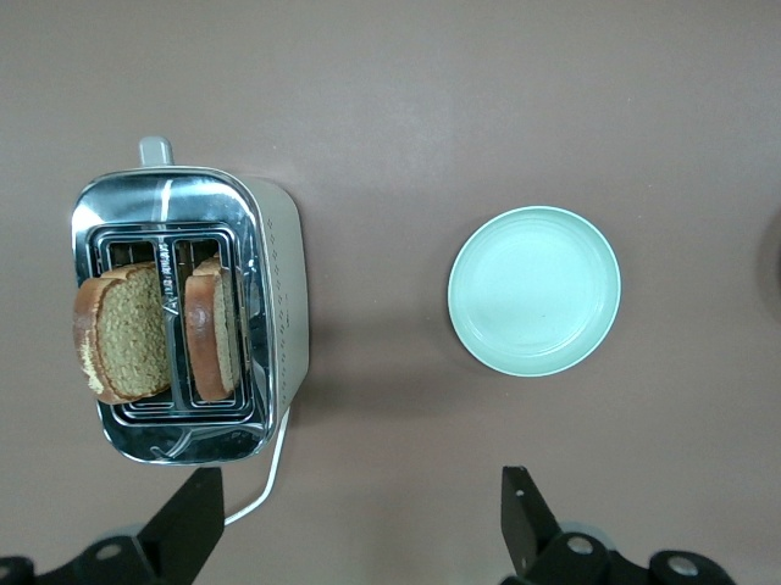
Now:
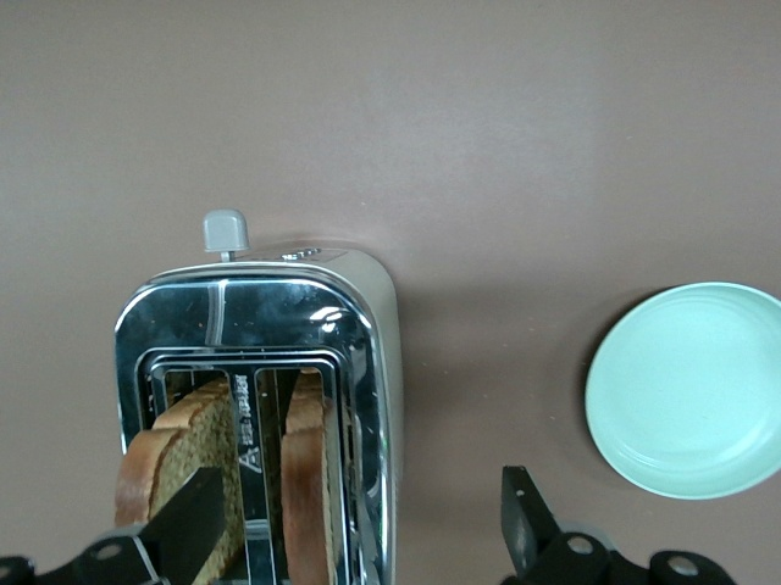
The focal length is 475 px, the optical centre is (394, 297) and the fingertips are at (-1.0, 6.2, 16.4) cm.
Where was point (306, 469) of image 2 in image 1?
[202, 293]
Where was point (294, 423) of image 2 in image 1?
[198, 272]
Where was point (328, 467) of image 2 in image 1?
[226, 310]
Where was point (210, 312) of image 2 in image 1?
[140, 198]
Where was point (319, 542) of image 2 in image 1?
[212, 347]
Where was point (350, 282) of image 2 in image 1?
[241, 182]
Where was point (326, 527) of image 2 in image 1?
[218, 338]
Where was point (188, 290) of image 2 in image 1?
[124, 183]
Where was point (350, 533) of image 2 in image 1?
[245, 364]
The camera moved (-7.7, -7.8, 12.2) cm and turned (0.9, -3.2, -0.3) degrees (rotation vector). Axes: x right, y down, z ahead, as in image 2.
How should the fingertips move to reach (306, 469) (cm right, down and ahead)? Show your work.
In image 1: (202, 293)
Lens distortion: small
Without the rotation = (202, 293) rotated by (-0.9, 3.2, 0.3) degrees = (232, 300)
Disparity in y = 300 - 469 = -169 px
Pixels from centre = 300 - 297 = 3 px
Depth = (focal length * move down - pixels from centre * move ahead) / disparity = (475 * (-7.8) - 3 * 12.2) / (-169) = (-3705 - 36.6) / (-169) = -3741.6 / (-169) = 22.1 cm
Right of the camera = (x - centre x) * depth / focal length = (306 - 394) * 22.1 / 475 = -4.1 cm
Down from the camera = (y - centre y) * depth / focal length = (469 - 297) * 22.1 / 475 = 8.0 cm
From the fingertips = (right, down, depth) - fingertips = (-4.1, 8.0, 22.1) - (-1.0, 6.2, 16.4) = (-3.1, 1.8, 5.7) cm
Between the fingers? no
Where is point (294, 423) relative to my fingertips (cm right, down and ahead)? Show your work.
In image 1: (198, 272)
Lens distortion: small
Without the rotation = (198, 272) rotated by (-0.9, 3.2, 0.3) degrees = (229, 279)
Disparity in y = 279 - 423 = -144 px
Pixels from centre = 279 - 297 = -18 px
Depth = (focal length * move down - pixels from centre * move ahead) / disparity = (475 * (-7.8) - (-18) * 12.2) / (-144) = (-3705 - (-219.6)) / (-144) = -3485.4 / (-144) = 24.2 cm
Right of the camera = (x - centre x) * depth / focal length = (294 - 394) * 24.2 / 475 = -5.1 cm
Down from the camera = (y - centre y) * depth / focal length = (423 - 297) * 24.2 / 475 = 6.4 cm
From the fingertips = (right, down, depth) - fingertips = (-5.1, 6.4, 24.2) - (-1.0, 6.2, 16.4) = (-4.1, 0.2, 7.8) cm
Between the fingers? no
